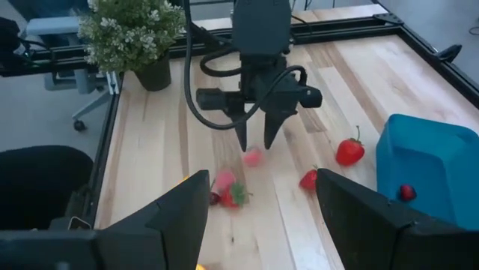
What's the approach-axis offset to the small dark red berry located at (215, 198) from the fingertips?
8.2 in

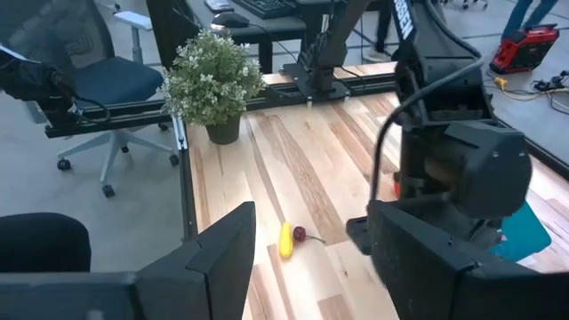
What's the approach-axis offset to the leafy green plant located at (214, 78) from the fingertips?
16.2 in

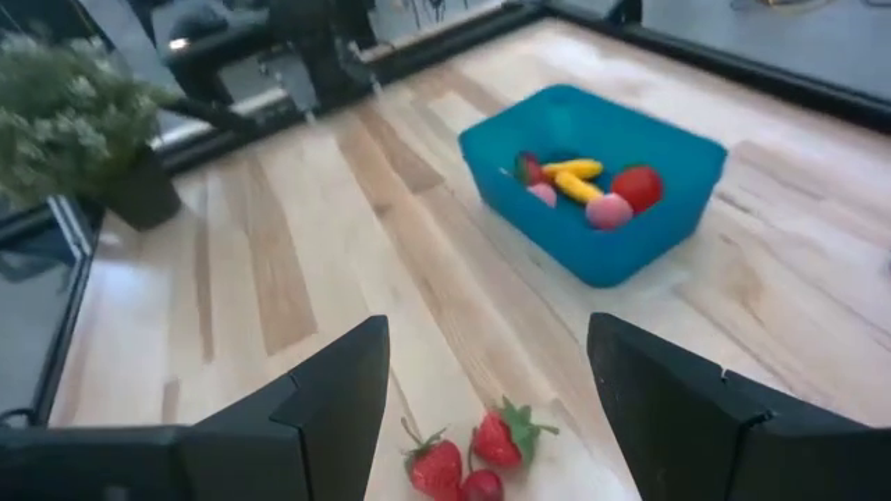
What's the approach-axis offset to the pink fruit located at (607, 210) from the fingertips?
9.7 in

